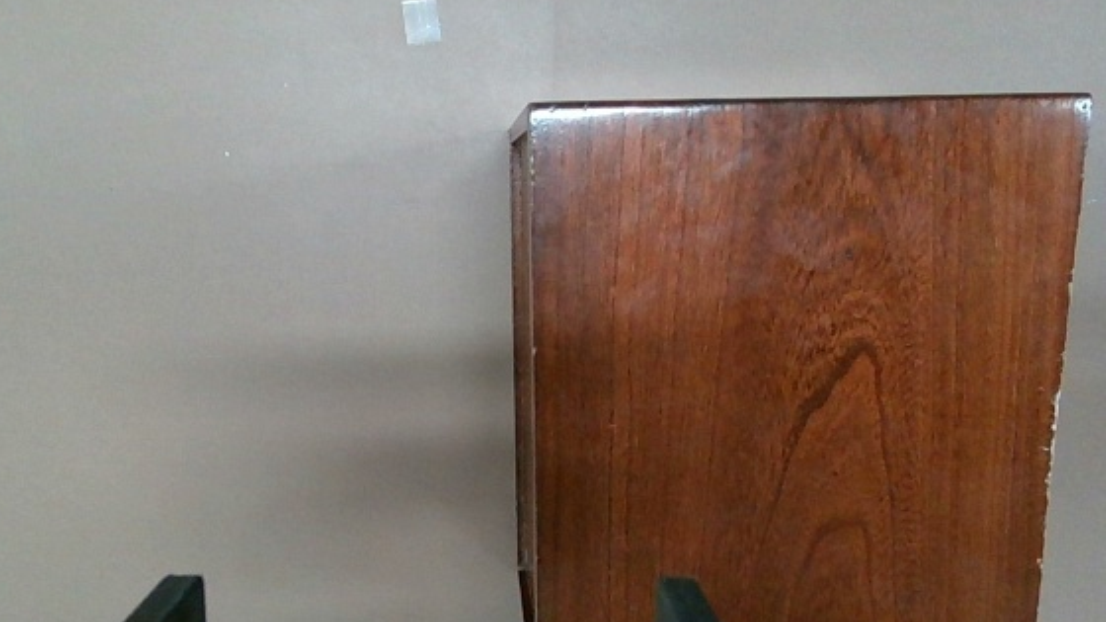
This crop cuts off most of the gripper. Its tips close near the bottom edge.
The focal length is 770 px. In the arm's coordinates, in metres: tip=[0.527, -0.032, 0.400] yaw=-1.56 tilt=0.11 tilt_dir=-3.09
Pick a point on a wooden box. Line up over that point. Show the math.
Wooden box: at (798, 415)
Going straight down, the gripper lands at: (463, 284)
Gap right in the image ≈ 0.165 m
Gap up in the image ≈ -0.034 m
Image right, in the arm's axes = (cos(yaw), sin(yaw)) = (cos(-1.56), sin(-1.56)) = (0.011, -1.000)
Image up, in the arm's axes = (-sin(yaw), cos(yaw)) = (1.000, 0.011)
Move = gap right * image right + gap up * image up = 0.165 * (0.011, -1.000) + (-0.034) * (1.000, 0.011) = (-0.032, -0.165) m
Goal = tip + move = (0.527, -0.032) + (-0.032, -0.165) = (0.495, -0.197) m
Distance to move = sqrt((-0.032)^2 + (-0.165)^2) = 0.168 m
Lined up before moving (within 0.02 m)? 0.168 >= 0.02, so no
